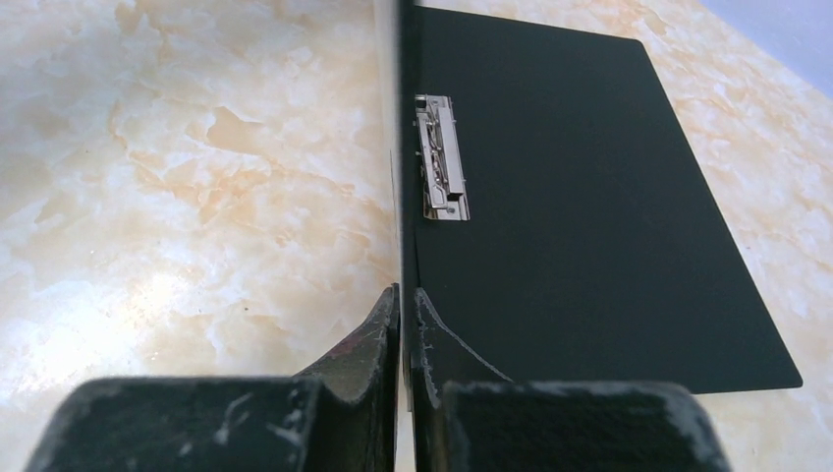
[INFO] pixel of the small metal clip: 440,158
